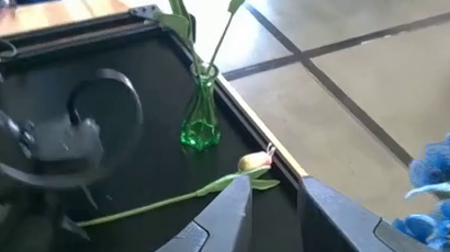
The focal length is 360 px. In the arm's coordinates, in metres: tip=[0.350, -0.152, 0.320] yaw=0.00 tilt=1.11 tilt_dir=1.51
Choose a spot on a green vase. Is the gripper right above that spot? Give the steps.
Green vase: at (197, 129)
Going straight down, the gripper lands: below the picture
Error right in the picture ~ -0.051 m
Error up in the picture ~ 0.298 m
Picture right, in the arm's axes = (cos(yaw), sin(yaw)) = (cos(0.00), sin(0.00)) = (1.000, 0.000)
Picture up, in the arm's axes = (-sin(yaw), cos(yaw)) = (0.000, 1.000)
Move = error right * picture right + error up * picture up = -0.051 * (1.000, 0.000) + 0.298 * (0.000, 1.000) = (-0.051, 0.298) m
New position = tip + move = (0.350, -0.152) + (-0.051, 0.298) = (0.299, 0.146) m
Distance to move = sqrt((-0.051)**2 + 0.298**2) = 0.302 m
Lined up (within 0.02 m)? 0.302 >= 0.02, so no
